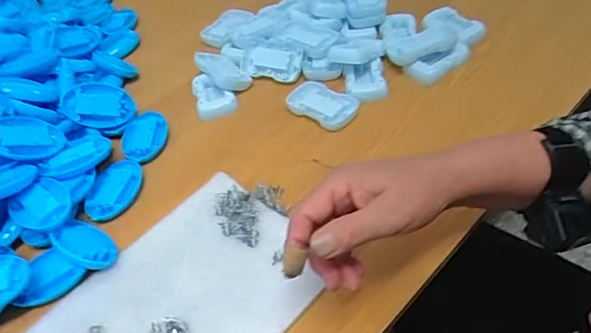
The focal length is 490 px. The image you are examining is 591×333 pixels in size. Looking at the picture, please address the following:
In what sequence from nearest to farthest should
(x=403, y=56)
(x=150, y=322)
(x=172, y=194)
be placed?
(x=150, y=322) → (x=172, y=194) → (x=403, y=56)

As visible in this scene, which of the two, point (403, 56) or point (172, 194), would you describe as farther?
point (403, 56)

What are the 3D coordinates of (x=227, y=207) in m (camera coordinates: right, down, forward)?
(-0.073, 0.044, 0.519)

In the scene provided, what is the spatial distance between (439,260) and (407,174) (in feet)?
0.512

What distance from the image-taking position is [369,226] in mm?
333

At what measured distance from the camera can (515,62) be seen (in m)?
0.665

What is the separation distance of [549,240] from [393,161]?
0.134 meters

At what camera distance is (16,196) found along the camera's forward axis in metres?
0.510

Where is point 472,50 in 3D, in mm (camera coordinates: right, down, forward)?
(244, -160, 670)

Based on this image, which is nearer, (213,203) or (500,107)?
(213,203)

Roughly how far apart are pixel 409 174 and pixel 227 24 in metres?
0.513

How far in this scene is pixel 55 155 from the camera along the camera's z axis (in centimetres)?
55.3

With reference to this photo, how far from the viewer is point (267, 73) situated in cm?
68.7

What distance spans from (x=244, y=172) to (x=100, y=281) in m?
0.197

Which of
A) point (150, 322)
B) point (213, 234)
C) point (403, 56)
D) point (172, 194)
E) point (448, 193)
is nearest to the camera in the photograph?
point (448, 193)

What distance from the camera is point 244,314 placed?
43.9 centimetres

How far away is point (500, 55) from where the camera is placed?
673 millimetres

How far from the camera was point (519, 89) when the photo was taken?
63.2 cm

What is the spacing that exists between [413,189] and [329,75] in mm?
358

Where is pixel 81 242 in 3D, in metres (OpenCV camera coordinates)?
(-0.217, 0.078, 0.495)

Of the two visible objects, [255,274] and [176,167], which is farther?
[176,167]

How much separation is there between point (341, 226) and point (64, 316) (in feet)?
0.984

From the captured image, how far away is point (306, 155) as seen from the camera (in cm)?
57.6
